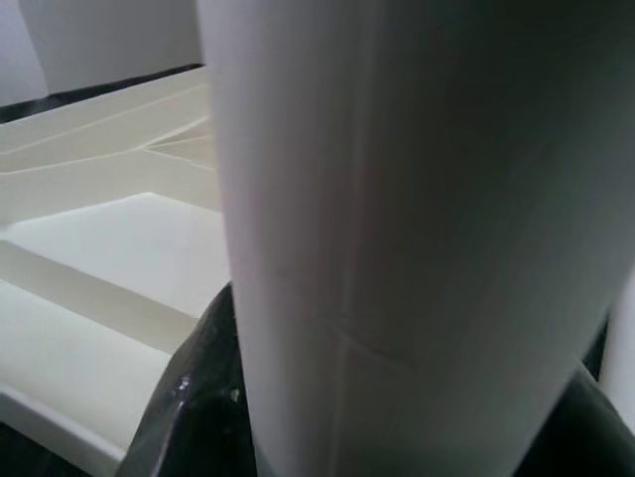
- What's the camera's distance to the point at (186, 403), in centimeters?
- 5.6 cm
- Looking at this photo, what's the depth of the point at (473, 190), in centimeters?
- 4.2 cm
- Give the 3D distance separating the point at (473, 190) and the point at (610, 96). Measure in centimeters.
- 1.6 cm
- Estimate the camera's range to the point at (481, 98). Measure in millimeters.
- 39 mm
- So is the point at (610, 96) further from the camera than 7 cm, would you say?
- nope
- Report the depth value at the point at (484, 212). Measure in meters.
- 0.043 m
